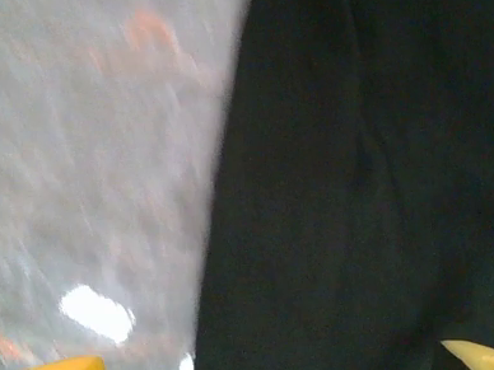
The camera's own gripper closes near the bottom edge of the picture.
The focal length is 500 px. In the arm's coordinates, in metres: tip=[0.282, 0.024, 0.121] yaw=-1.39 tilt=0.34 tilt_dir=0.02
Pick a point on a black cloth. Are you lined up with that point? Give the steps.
Black cloth: pixel (447, 162)
Going straight down, the gripper lands at: (255, 234)
Error right in the image ≈ 0.078 m
Error up in the image ≈ 0.028 m
Image right, in the arm's axes = (cos(yaw), sin(yaw)) = (cos(-1.39), sin(-1.39)) = (0.180, -0.984)
Image up, in the arm's axes = (-sin(yaw), cos(yaw)) = (0.984, 0.180)
Move = error right · image right + error up · image up = 0.078 · (0.180, -0.984) + 0.028 · (0.984, 0.180) = (0.042, -0.072) m
Goal = tip + move = (0.282, 0.024) + (0.042, -0.072) = (0.324, -0.048) m
Distance to move = √(0.042² + (-0.072)²) = 0.083 m
Lined up (within 0.02 m)? 0.083 ≥ 0.02, so no
